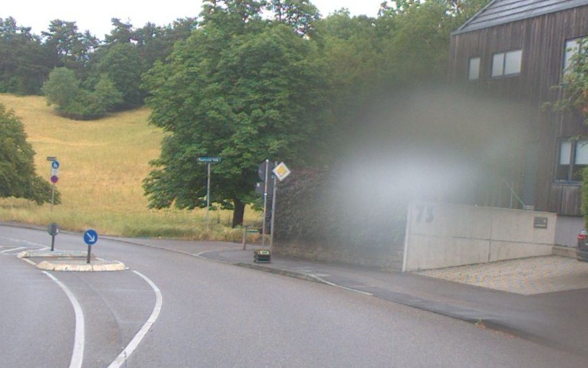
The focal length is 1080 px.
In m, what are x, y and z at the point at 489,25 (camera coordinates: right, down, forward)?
(6.73, -5.16, 37.27)

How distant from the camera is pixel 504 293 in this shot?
76.7 ft

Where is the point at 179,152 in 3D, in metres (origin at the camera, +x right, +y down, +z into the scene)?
(-5.84, -1.53, 55.38)

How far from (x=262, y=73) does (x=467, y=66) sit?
1847 cm

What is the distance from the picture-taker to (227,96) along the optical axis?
60165 millimetres

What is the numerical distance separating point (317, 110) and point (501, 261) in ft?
93.8

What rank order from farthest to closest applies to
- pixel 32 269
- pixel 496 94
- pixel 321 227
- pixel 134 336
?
pixel 496 94 → pixel 321 227 → pixel 32 269 → pixel 134 336

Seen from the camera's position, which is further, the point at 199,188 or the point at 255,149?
the point at 199,188

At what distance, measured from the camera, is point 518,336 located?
49.9 ft

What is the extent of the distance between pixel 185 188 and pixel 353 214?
1066 inches

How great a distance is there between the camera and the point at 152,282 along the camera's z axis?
26069 millimetres

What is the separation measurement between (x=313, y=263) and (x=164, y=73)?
27961 mm

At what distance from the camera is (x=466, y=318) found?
1770 cm

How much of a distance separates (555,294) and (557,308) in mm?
3999

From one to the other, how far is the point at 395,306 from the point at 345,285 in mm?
5322

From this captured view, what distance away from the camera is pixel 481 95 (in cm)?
3742

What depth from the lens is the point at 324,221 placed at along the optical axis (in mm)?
33907

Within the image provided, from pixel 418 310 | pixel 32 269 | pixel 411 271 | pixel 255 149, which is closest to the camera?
pixel 418 310

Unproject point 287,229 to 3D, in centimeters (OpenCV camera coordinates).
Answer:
(-23, 152, 3763)

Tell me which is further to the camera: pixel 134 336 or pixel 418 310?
pixel 418 310

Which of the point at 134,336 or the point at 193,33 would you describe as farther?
the point at 193,33

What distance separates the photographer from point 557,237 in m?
32.7

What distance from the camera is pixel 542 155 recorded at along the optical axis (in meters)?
33.7
